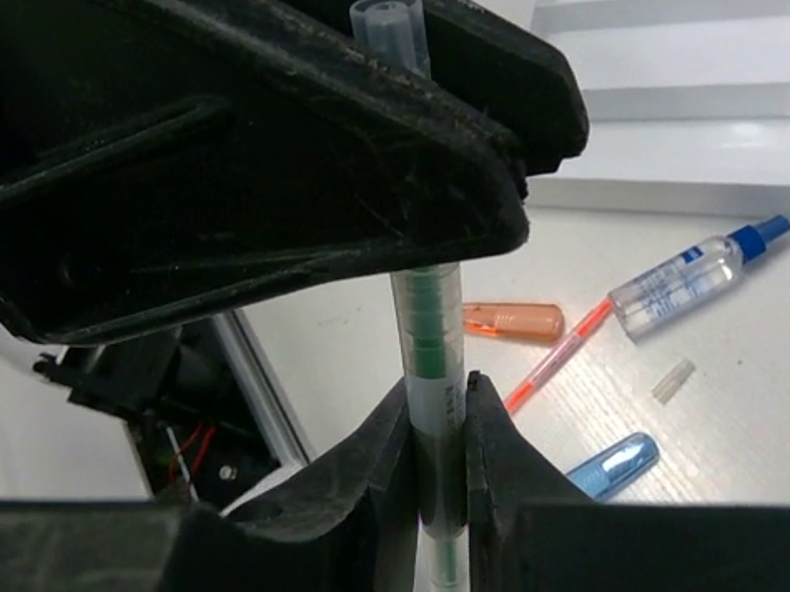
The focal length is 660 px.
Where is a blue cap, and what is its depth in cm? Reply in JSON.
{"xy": [752, 238], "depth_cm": 42.8}
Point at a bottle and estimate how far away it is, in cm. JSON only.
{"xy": [709, 268], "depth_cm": 43.1}
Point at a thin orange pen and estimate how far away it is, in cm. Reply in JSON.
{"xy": [567, 346], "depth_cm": 46.0}
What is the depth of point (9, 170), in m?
0.095
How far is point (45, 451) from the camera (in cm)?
59.0
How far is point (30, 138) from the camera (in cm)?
9.4
